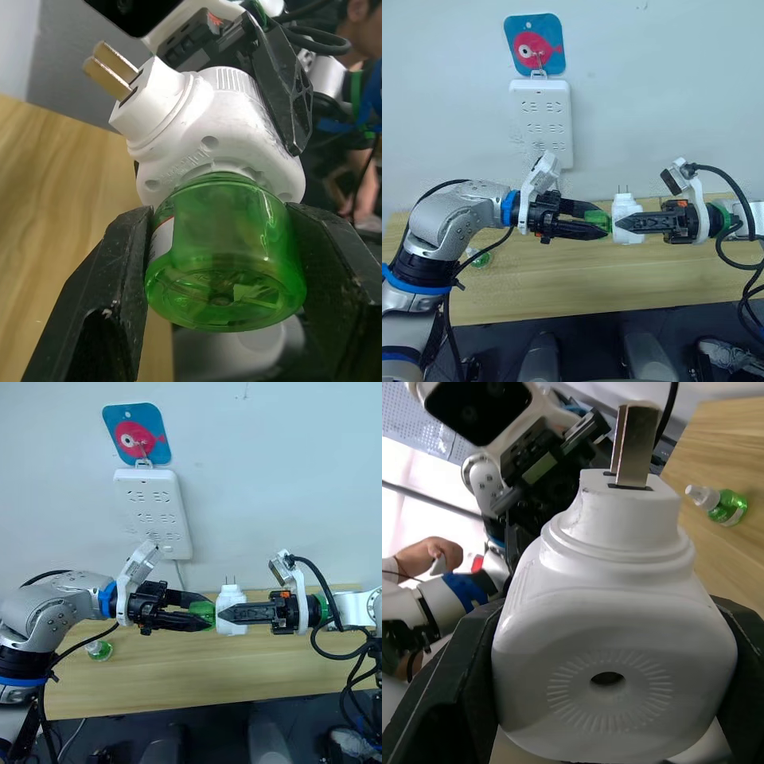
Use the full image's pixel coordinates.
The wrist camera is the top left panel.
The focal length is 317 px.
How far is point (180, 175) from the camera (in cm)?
10.4
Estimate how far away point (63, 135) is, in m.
0.487
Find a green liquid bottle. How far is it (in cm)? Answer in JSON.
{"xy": [226, 254], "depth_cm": 6.9}
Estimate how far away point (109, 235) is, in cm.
7.4
